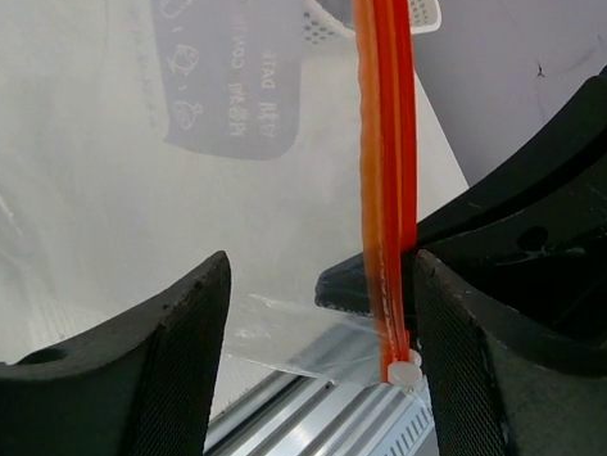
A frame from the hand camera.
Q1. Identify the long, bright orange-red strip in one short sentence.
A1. It is the zip closure of a plastic bag.

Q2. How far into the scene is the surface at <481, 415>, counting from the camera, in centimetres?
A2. About 8.8 cm

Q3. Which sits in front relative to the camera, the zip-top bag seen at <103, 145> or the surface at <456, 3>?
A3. The zip-top bag seen at <103, 145>

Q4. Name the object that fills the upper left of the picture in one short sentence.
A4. It is a translucent plastic bag with a printed label.

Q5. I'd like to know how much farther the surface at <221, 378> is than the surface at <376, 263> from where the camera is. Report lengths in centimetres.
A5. About 22.3 cm

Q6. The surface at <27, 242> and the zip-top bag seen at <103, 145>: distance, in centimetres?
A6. About 9.2 cm

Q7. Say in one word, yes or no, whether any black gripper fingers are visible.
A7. Yes

